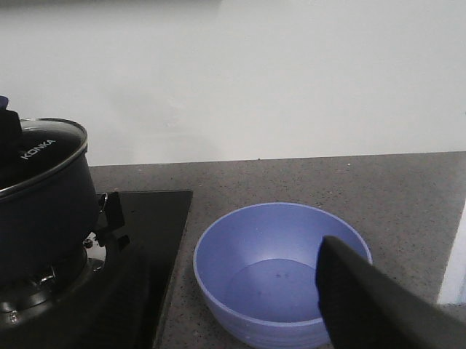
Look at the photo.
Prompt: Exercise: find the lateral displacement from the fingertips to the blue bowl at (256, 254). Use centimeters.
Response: 2.5 centimeters to the right

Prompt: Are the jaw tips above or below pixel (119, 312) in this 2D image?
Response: Above

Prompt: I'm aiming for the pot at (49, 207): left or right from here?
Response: Left

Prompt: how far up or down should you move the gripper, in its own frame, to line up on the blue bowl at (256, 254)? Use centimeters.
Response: 15.2 centimeters down

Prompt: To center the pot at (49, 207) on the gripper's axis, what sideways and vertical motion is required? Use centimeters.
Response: 15.4 centimeters to the left, then 6.7 centimeters down

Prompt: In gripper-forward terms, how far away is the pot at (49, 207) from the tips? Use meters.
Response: 0.173 meters

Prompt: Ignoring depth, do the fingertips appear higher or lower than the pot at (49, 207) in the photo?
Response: Lower

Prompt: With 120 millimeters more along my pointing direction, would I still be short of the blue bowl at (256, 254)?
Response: Yes

